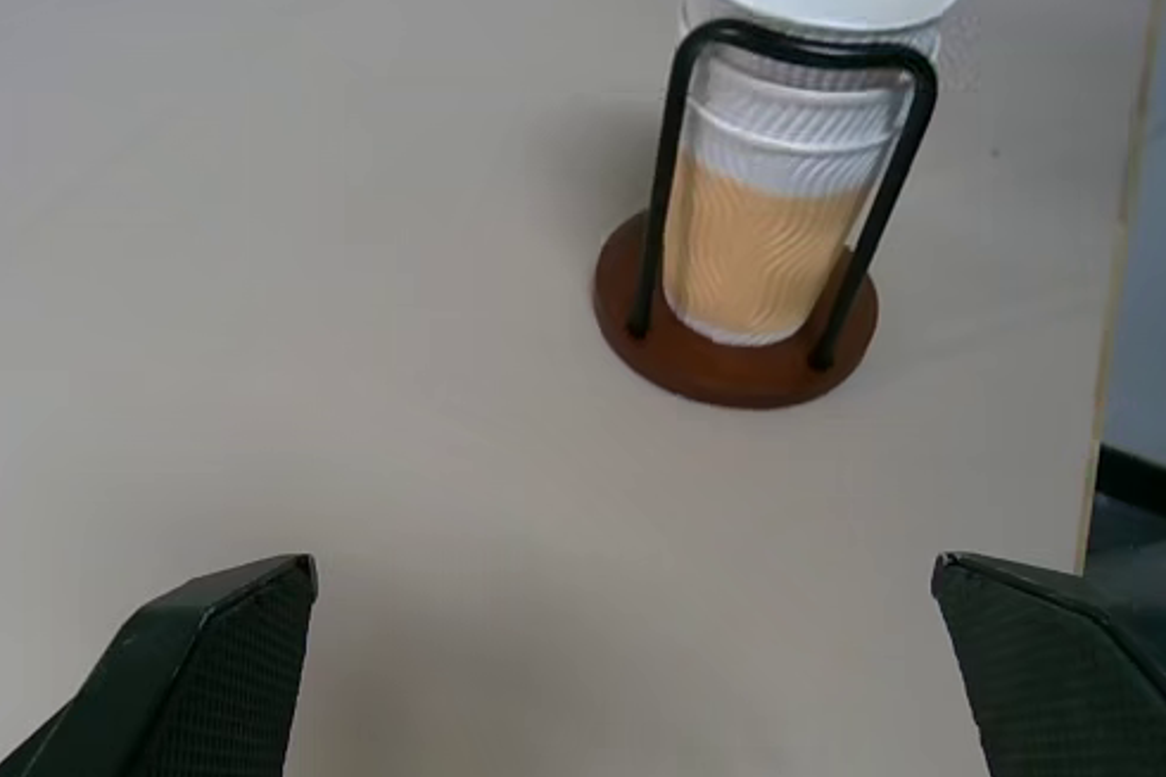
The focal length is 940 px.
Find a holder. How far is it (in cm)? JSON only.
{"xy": [796, 369], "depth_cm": 32.4}
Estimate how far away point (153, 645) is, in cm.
7.4
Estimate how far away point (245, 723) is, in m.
0.08
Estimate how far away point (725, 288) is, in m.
0.31
